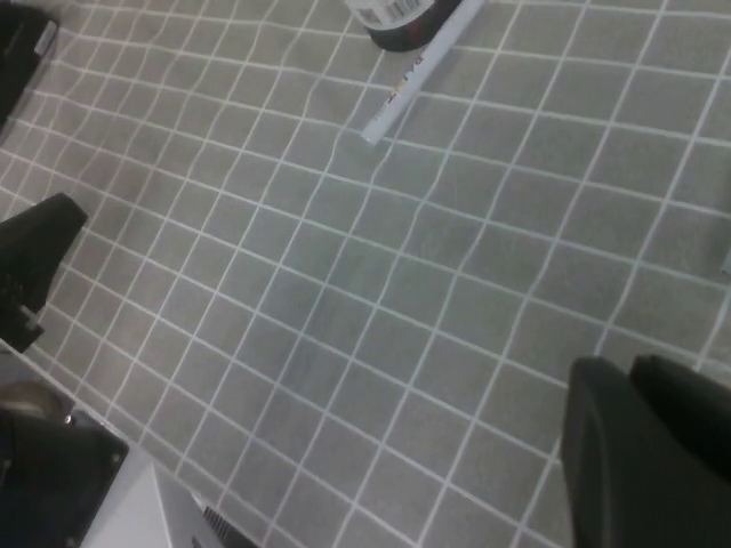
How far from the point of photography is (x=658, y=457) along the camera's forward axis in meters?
0.081

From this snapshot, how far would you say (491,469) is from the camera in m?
0.351

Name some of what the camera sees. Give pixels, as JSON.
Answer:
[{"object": "pen", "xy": [415, 74]}]

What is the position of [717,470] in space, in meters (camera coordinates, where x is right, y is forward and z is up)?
(0.042, 0.081, -0.022)

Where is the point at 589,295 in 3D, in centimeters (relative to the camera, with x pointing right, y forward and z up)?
(11.7, 34.9, -0.7)

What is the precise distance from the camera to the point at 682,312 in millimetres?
325

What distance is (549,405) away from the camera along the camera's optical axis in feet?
1.129

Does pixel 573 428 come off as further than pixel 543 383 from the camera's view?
No

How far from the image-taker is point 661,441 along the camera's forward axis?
0.280 ft

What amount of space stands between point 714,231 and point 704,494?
0.957ft

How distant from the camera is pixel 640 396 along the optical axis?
0.097m

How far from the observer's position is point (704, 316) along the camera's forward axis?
320mm

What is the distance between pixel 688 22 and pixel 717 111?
2.26 inches

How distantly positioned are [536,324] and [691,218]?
89 mm

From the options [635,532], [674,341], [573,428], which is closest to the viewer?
[635,532]

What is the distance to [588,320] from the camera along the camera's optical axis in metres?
0.346

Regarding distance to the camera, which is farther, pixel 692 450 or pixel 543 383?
pixel 543 383
